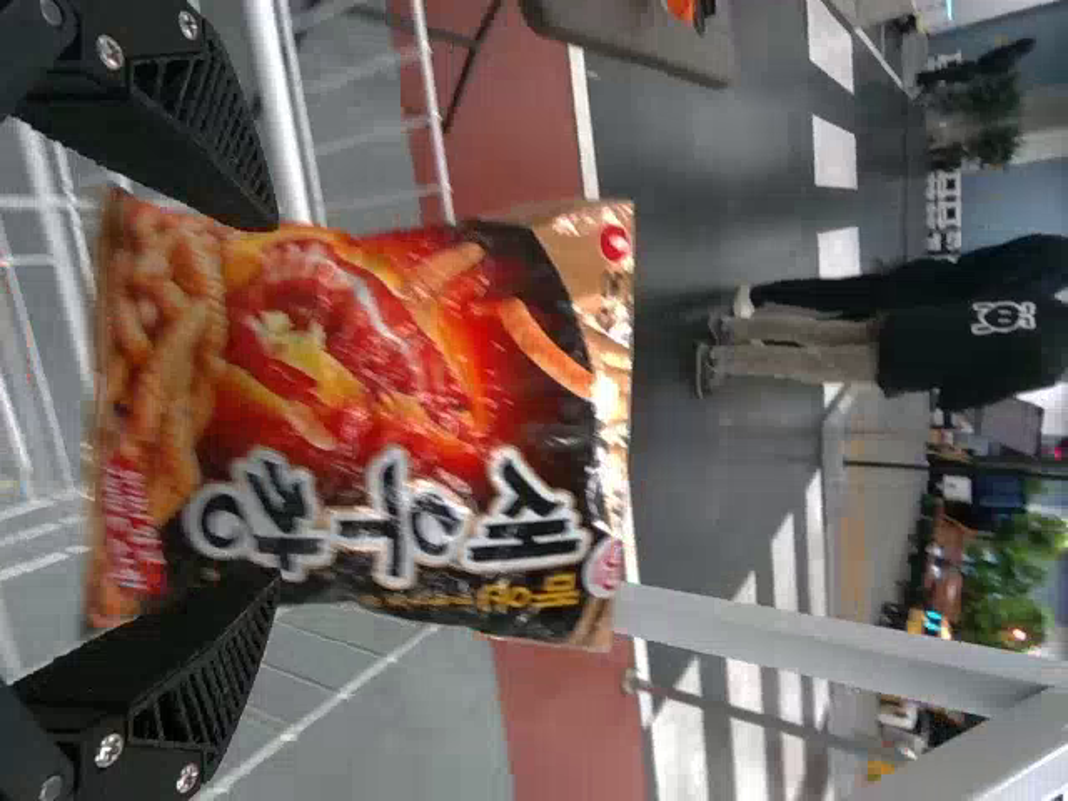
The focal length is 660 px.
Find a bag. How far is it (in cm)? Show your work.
Location: (401, 401)
Endpoints: (98, 410), (628, 426)
Apparent span = √((628 - 98)² + (426 - 410)²) = 530 px
Actual span ≈ 18.5 cm
Distance from the camera = focal length × actual span / apparent span = 660 × 18.5 / 530 = 23.0 cm
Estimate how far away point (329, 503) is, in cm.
21.5
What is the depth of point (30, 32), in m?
0.091
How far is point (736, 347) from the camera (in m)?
3.137
